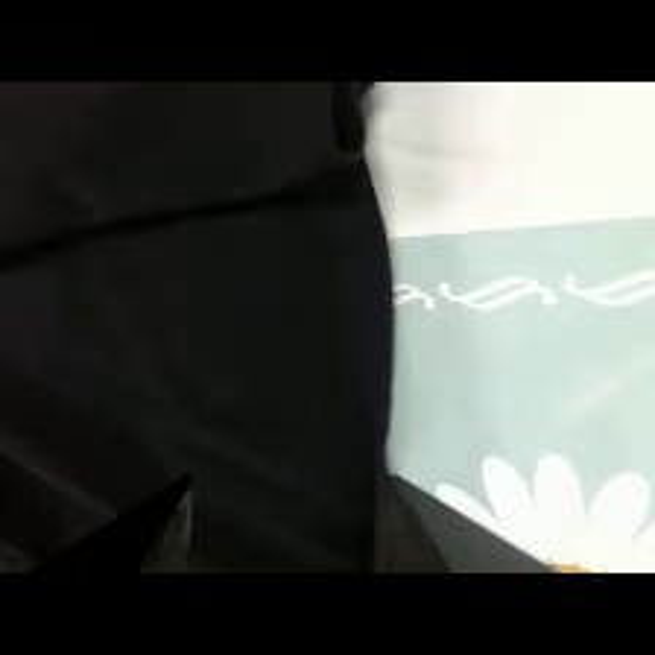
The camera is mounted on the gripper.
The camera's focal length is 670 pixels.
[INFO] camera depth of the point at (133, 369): 28.5 cm
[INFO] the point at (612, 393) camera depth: 19.8 cm
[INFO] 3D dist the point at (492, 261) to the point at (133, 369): 15.6 cm
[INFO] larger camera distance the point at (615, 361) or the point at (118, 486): the point at (118, 486)
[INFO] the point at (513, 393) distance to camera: 21.4 cm
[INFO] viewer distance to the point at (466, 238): 20.0 cm
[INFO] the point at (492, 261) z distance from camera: 19.9 cm
